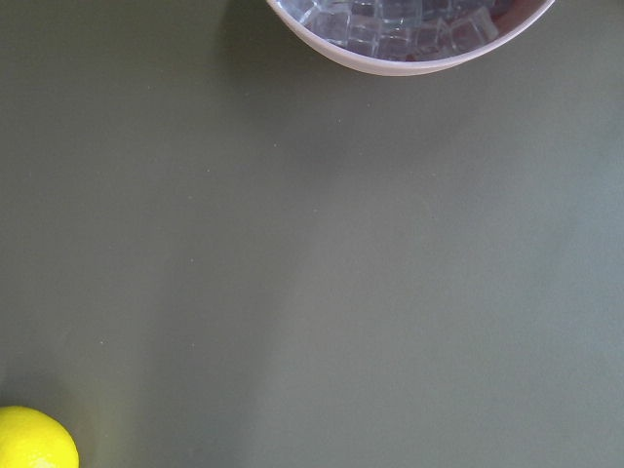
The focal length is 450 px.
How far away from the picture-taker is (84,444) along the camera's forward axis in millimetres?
351

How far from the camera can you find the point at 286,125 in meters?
0.340

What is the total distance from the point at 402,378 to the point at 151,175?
0.807ft

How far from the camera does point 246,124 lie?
1.118 ft

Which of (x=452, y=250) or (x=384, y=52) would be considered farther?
(x=452, y=250)

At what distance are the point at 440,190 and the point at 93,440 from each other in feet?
1.084

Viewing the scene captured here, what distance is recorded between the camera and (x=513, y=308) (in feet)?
1.113

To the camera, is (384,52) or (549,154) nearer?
(384,52)

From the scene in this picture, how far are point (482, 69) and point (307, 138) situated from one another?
139 millimetres

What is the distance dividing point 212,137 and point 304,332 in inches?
6.46

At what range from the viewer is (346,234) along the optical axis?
0.341m

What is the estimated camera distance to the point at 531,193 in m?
0.337

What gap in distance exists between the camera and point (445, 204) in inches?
13.33

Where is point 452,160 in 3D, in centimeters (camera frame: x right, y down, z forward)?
(10.5, -5.4, 33.8)

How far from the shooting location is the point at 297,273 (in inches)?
13.51

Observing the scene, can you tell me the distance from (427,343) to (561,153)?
6.83 inches

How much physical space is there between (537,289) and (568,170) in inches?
3.61

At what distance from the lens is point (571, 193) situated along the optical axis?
1.102 feet

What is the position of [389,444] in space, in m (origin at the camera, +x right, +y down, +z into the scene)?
(0.058, 0.162, 0.345)

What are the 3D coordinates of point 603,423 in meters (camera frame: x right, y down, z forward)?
(0.220, 0.145, 0.340)

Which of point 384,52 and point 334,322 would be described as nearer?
point 384,52
